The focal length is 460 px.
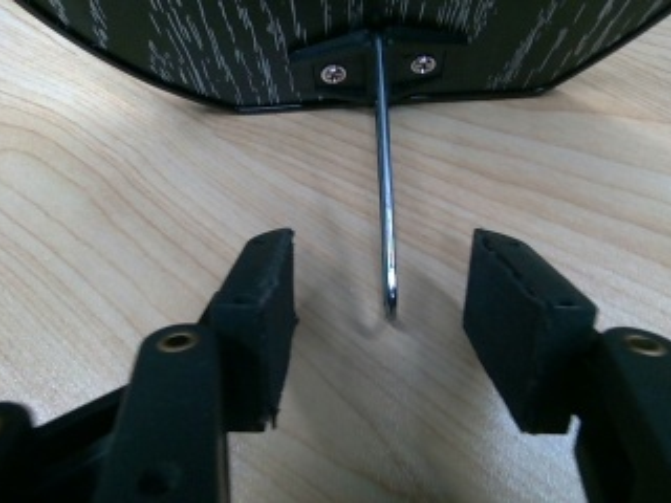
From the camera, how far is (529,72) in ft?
0.43

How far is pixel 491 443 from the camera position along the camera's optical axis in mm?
95

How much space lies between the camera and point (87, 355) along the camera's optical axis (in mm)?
107

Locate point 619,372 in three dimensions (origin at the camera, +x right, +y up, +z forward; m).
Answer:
(0.038, -0.016, 0.060)

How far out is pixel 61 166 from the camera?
136 millimetres

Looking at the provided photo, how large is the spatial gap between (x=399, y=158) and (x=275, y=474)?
0.09 meters

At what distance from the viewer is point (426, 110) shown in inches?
5.68

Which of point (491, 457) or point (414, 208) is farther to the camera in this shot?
point (414, 208)

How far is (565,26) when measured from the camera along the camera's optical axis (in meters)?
0.11

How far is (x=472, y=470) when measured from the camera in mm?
92

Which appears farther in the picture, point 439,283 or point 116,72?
point 116,72

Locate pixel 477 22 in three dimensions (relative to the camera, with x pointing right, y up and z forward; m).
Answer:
(0.034, 0.055, 0.108)

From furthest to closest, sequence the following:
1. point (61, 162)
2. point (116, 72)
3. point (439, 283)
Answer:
point (116, 72) → point (61, 162) → point (439, 283)

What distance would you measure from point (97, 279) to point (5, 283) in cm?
2.4

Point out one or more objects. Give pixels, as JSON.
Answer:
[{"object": "thin metal wire leg", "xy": [384, 189]}]

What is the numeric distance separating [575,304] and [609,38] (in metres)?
0.09

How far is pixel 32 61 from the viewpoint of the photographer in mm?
160

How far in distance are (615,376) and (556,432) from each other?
0.058ft
